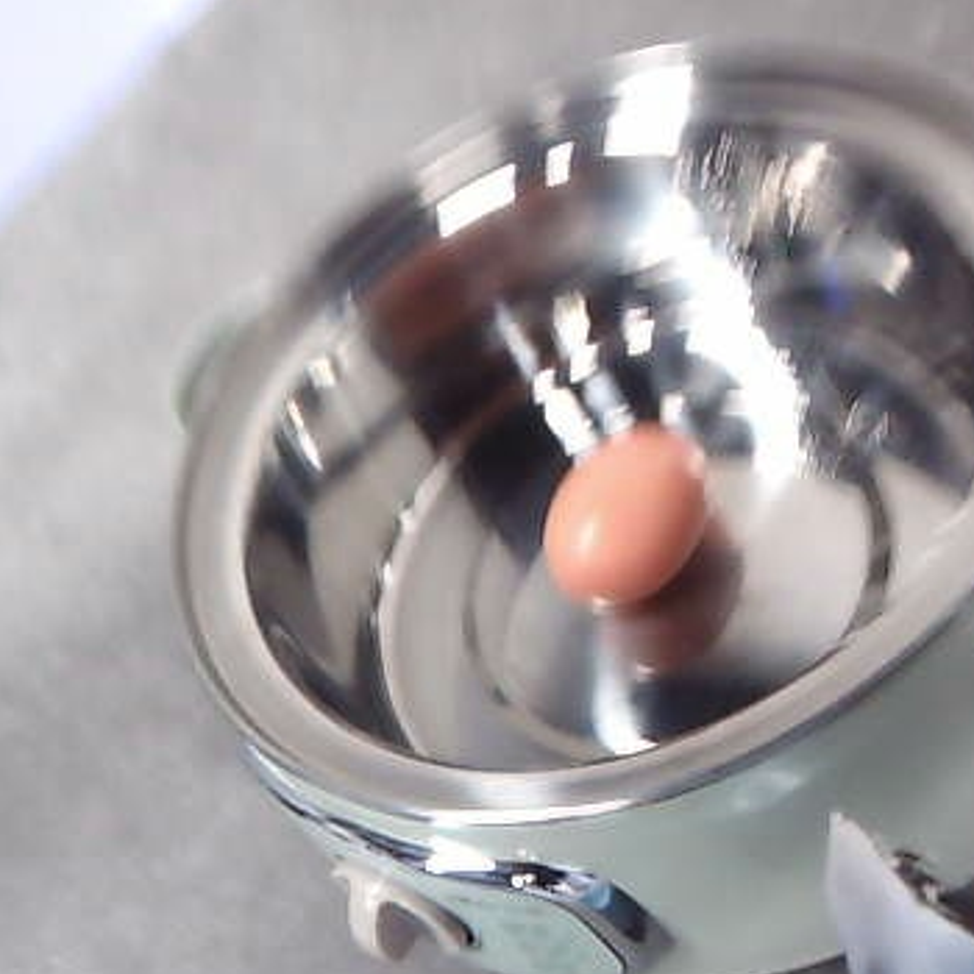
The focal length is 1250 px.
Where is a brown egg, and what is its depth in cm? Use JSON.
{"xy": [630, 507], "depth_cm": 35.3}
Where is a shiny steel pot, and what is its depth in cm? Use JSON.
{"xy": [791, 257], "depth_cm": 35.8}
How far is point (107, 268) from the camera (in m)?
0.706
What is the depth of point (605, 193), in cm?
37.6
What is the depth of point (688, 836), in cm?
26.2
